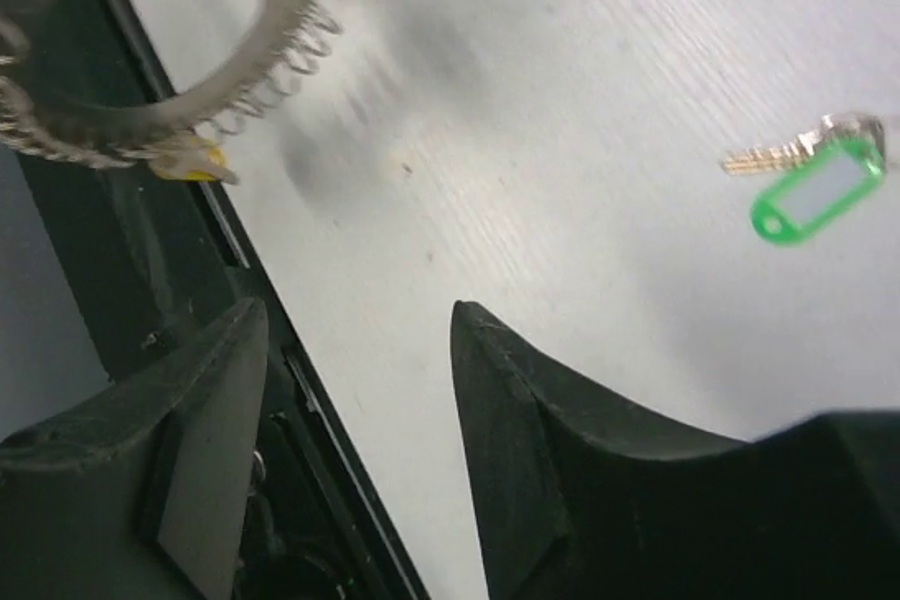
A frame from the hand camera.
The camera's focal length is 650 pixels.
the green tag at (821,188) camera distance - 24 centimetres
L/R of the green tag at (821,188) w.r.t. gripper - right
